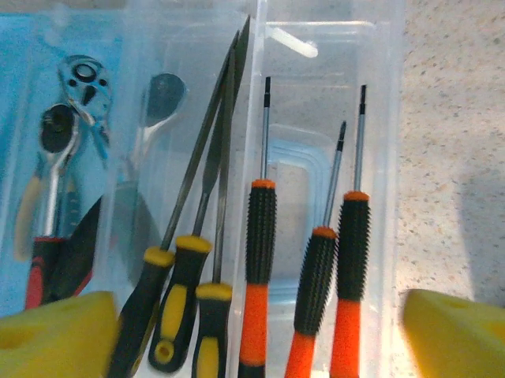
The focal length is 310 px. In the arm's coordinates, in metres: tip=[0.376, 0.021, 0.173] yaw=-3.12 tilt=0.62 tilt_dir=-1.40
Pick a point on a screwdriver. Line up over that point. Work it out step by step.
Screwdriver: pixel (321, 247)
Spot straight below the gripper: (268, 287)
Offset right in the picture ≈ 0.022 m
Offset up in the picture ≈ 0.017 m
Picture right, in the arm's axes = (cos(yaw), sin(yaw)) = (cos(-3.12), sin(-3.12)) = (-1.000, -0.022)
Picture up, in the arm's axes = (-sin(yaw), cos(yaw)) = (0.022, -1.000)
Move = offset right · picture right + offset up · picture up = 0.022 · (-1.000, -0.022) + 0.017 · (0.022, -1.000) = (-0.022, -0.017) m
Target = tip + move = (0.376, 0.021) + (-0.022, -0.017) = (0.354, 0.004) m
Length of the move = √((-0.022)² + (-0.017)²) = 0.028 m
Lined up before moving (within 0.02 m)? 0.028 ≥ 0.02, so no
